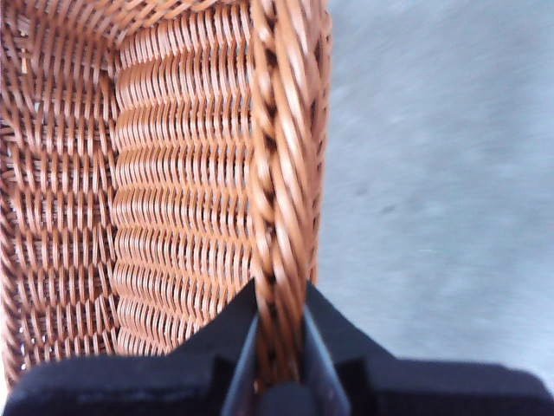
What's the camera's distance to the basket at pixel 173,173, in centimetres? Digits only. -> 18.4
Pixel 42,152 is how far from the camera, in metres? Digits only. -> 0.195
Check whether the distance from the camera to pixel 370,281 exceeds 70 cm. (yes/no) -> No.
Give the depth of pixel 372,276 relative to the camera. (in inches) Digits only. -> 11.7
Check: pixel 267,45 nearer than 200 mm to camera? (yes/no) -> Yes.
